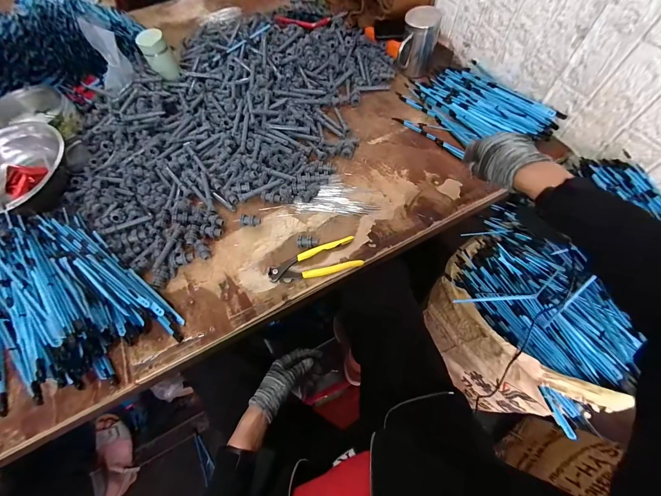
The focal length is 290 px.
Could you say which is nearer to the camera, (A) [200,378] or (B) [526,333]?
(B) [526,333]

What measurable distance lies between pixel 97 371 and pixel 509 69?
982 millimetres

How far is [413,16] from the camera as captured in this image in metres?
0.641

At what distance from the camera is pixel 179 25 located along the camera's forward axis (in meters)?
0.976

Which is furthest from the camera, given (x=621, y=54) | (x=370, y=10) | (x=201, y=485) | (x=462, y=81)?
(x=201, y=485)

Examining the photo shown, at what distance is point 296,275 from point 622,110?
0.633m

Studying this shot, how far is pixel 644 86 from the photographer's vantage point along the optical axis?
0.458m

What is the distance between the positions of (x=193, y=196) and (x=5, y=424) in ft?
1.470

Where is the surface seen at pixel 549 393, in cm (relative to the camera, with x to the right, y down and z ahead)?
(35.6, 23.8, 46.5)

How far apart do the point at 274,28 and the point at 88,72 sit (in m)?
0.559

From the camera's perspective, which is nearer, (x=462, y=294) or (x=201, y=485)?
(x=462, y=294)

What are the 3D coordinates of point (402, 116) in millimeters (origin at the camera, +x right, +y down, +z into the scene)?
(170, -310, 672)

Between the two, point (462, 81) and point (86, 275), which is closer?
point (86, 275)

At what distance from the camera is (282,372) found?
0.508 meters

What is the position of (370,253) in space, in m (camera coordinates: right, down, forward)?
(0.071, 0.010, 0.519)

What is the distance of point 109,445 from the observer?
0.881m

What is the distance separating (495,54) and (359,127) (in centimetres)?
34.9

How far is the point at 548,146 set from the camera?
23.43 inches

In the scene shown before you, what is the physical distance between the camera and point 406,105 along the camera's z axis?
69.0 cm

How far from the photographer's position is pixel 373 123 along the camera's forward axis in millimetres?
668

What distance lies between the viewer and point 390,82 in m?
0.727

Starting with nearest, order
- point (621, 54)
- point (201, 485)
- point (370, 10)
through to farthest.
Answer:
point (621, 54)
point (370, 10)
point (201, 485)

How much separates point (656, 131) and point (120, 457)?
4.992ft
